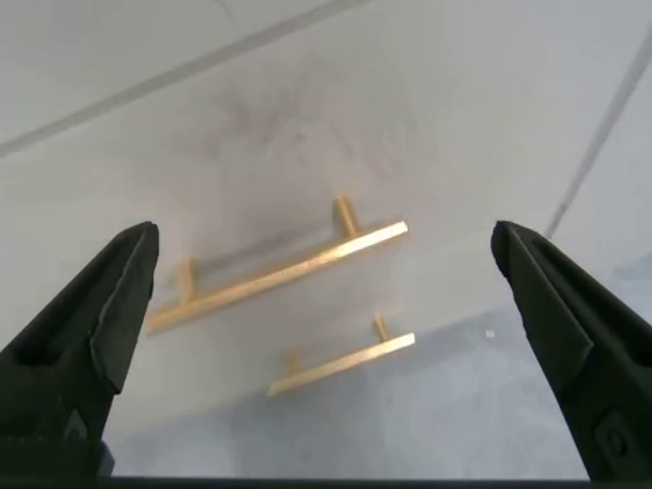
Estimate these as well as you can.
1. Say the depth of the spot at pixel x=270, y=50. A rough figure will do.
17 centimeters.
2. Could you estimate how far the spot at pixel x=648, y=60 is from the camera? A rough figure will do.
27 centimeters.
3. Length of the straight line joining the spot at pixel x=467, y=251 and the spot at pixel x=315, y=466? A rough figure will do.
38 centimeters.
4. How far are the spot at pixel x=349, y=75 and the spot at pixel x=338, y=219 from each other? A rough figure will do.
11 centimeters.
